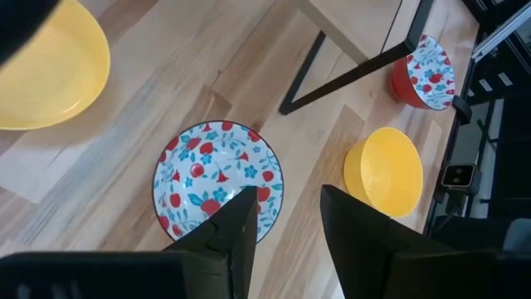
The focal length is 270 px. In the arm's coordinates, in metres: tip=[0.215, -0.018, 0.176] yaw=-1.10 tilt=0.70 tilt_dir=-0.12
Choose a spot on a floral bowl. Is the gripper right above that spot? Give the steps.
Floral bowl: pixel (217, 184)
Going straight down, the gripper lands at: (202, 207)
Offset right in the image ≈ 0.015 m
Offset up in the image ≈ 0.024 m
Image right, in the arm's axes = (cos(yaw), sin(yaw)) = (cos(-1.10), sin(-1.10)) = (0.454, -0.891)
Image up, in the arm's axes = (-sin(yaw), cos(yaw)) = (0.891, 0.454)
Move = offset right × image right + offset up × image up = 0.015 × (0.454, -0.891) + 0.024 × (0.891, 0.454) = (0.028, -0.002) m
New position = tip + move = (0.215, -0.018) + (0.028, -0.002) = (0.243, -0.020) m
Length of the move = √(0.028² + (-0.002)²) = 0.028 m
Lined up (within 0.02 m)? 0.028 ≥ 0.02, so no
